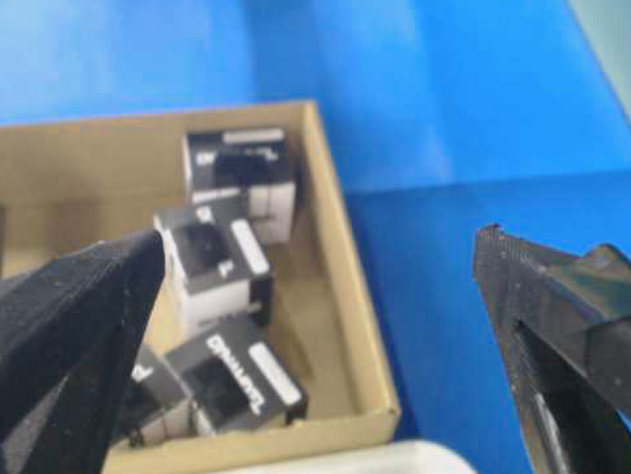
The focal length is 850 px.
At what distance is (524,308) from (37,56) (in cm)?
55.1

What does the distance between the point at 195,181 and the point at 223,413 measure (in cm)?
14.5

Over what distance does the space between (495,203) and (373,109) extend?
0.369ft

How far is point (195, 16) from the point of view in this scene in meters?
0.652

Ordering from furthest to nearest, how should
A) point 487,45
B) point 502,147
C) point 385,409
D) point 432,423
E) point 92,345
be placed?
point 487,45 → point 502,147 → point 432,423 → point 385,409 → point 92,345

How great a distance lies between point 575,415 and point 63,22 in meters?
0.591

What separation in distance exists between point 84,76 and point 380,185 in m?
0.225

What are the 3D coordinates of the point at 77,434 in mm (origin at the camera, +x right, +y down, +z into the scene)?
(-34, 28, 122)

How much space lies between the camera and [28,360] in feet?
0.323

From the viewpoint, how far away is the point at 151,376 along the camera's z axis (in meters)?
0.400

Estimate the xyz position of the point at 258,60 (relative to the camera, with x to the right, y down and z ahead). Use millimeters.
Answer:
(-42, -130, 625)

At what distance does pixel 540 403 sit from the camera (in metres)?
0.126

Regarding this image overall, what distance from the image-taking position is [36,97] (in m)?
0.584

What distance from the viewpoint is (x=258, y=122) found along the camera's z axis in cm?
50.9

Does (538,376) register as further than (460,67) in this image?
No

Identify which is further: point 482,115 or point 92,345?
point 482,115

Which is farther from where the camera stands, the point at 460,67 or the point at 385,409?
the point at 460,67

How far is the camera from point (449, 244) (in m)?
0.533

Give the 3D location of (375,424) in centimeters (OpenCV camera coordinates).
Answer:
(2.7, 8.5, 38.6)

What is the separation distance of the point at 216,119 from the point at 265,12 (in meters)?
0.192

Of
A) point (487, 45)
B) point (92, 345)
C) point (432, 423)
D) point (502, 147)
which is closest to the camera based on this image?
point (92, 345)

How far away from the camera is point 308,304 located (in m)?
0.495

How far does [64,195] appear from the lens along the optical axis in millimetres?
525
